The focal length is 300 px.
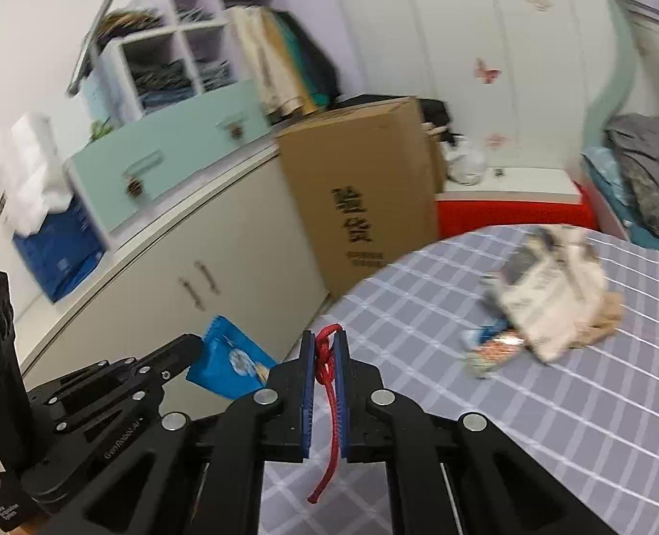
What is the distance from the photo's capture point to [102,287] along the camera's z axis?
0.540 m

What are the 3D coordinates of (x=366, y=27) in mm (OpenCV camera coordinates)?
(188, -1189, 1109)

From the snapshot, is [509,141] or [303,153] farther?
[509,141]

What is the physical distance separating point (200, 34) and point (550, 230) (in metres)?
1.243

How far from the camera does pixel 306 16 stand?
110.1 cm

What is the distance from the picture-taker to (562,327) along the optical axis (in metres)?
0.210

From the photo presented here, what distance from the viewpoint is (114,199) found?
62.8 centimetres

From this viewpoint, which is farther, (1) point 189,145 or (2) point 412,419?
(1) point 189,145

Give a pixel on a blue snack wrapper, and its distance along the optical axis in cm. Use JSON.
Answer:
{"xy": [231, 360], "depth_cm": 19.7}

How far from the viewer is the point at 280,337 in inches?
44.03

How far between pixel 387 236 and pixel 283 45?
0.881 m

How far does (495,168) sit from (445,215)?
0.419 metres

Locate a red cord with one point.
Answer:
[325,363]

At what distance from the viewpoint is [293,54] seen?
0.968 m

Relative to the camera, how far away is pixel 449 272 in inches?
13.59

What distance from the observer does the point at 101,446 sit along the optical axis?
0.235 ft

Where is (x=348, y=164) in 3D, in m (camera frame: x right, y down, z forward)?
(0.062, -0.326, 0.902)

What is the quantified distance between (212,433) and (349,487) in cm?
17.8

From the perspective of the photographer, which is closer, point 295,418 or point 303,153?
point 295,418
